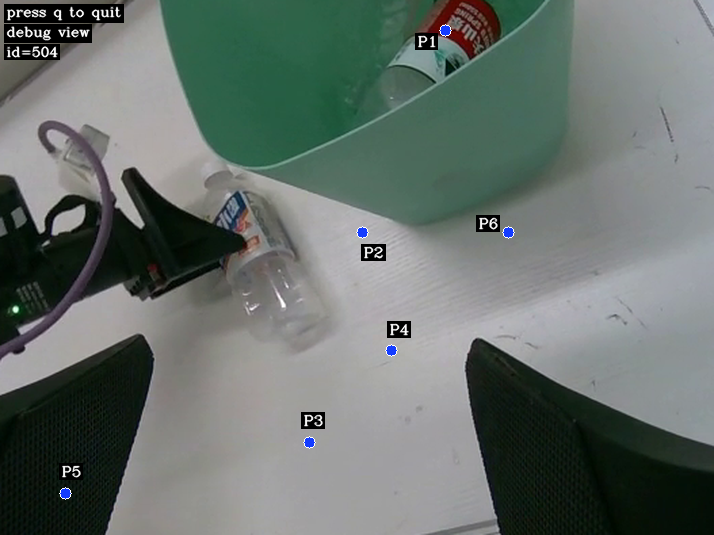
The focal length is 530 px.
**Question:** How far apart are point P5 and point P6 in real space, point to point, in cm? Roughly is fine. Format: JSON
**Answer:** {"answer_cm": 43}

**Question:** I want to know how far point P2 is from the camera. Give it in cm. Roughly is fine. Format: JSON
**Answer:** {"answer_cm": 53}

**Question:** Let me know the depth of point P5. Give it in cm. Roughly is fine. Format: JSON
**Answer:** {"answer_cm": 10}

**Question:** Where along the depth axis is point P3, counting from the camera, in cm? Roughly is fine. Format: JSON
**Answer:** {"answer_cm": 52}

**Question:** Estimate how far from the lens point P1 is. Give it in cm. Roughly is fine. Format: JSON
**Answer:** {"answer_cm": 41}

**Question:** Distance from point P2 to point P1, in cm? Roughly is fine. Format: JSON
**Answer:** {"answer_cm": 19}

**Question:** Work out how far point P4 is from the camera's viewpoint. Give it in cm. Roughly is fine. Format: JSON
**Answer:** {"answer_cm": 50}

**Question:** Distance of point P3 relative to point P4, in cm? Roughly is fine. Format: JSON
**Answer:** {"answer_cm": 13}

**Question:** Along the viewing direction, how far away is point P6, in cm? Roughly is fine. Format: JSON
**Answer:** {"answer_cm": 47}

